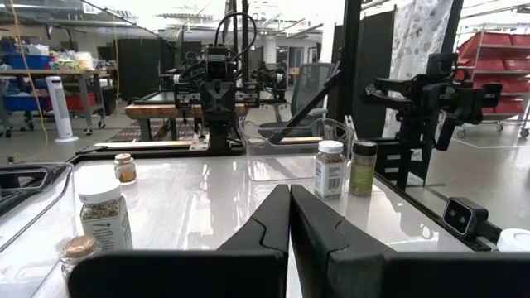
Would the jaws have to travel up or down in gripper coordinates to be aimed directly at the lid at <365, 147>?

down

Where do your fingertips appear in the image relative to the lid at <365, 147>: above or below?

below

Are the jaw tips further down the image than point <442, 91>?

yes

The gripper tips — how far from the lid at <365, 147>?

~448 millimeters

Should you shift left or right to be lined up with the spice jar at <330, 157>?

right

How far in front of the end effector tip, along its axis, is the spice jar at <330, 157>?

~374 millimeters

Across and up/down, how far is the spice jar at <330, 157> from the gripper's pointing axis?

right: 107 millimeters, down: 128 millimeters

